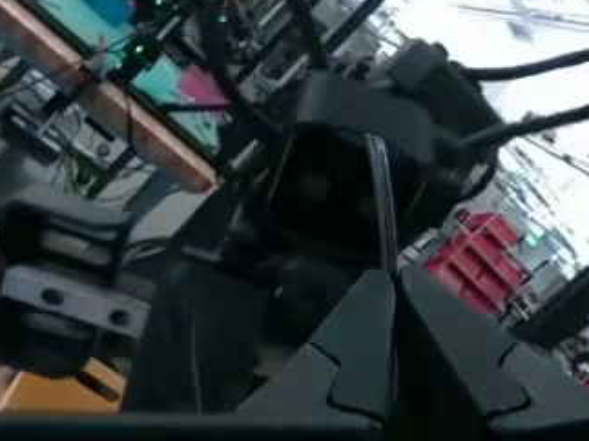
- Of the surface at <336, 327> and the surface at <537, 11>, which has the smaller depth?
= surface at <336, 327>
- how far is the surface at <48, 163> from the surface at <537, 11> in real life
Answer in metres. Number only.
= 3.47
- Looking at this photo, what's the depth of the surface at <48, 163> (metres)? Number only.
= 2.60
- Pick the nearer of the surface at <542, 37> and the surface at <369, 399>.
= surface at <369, 399>
